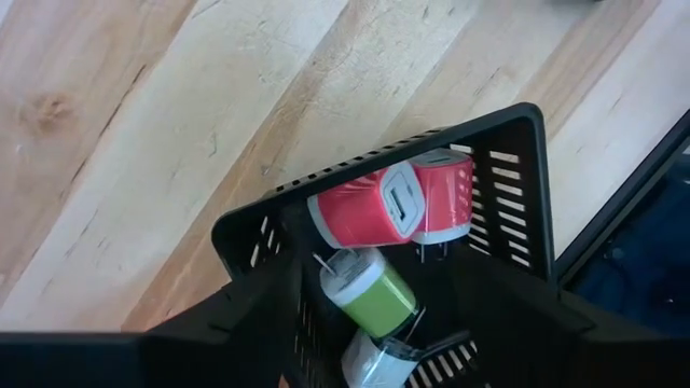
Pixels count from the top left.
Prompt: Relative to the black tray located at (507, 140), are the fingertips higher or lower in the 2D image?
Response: lower

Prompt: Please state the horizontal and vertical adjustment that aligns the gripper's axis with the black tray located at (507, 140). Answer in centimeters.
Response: right: 4.9 / up: 3.1

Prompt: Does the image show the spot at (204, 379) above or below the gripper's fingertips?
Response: below

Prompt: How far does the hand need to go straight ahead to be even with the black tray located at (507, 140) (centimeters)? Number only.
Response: 3.2

